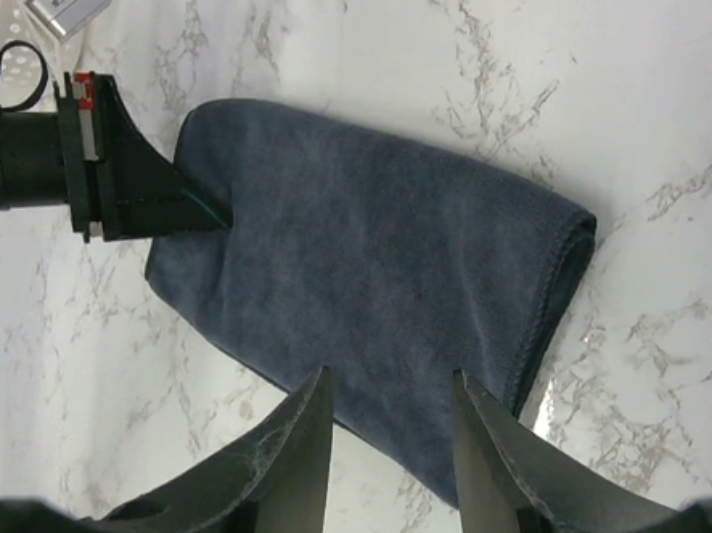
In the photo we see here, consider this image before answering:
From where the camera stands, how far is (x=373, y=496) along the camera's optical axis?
36.9 centimetres

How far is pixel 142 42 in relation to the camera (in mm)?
545

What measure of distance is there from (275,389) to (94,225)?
6.01 inches

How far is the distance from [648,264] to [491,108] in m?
0.121

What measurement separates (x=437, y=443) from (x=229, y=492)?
0.259 meters

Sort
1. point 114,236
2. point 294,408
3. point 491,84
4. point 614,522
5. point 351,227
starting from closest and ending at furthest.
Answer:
1. point 614,522
2. point 294,408
3. point 491,84
4. point 351,227
5. point 114,236

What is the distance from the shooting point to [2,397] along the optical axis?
2.120ft

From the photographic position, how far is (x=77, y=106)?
0.376 meters

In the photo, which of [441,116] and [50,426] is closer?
[441,116]

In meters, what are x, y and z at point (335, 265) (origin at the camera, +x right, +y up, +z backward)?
(-0.012, 0.000, -0.381)

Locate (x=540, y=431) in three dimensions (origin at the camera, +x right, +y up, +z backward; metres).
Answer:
(0.094, -0.084, -0.311)

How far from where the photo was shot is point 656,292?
283mm

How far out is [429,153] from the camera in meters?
0.345

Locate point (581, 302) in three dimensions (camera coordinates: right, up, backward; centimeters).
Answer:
(11.2, -1.8, -30.5)

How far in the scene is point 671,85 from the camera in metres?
0.288

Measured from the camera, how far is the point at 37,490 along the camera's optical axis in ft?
1.953

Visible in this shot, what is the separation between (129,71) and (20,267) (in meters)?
0.235

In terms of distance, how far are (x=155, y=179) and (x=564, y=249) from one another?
264 millimetres

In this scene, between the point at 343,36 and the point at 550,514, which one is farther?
the point at 343,36

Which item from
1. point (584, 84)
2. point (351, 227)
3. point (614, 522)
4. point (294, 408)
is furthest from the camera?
point (351, 227)

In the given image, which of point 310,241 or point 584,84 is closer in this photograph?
point 584,84

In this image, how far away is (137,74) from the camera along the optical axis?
1.793 feet

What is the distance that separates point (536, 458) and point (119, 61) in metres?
0.565
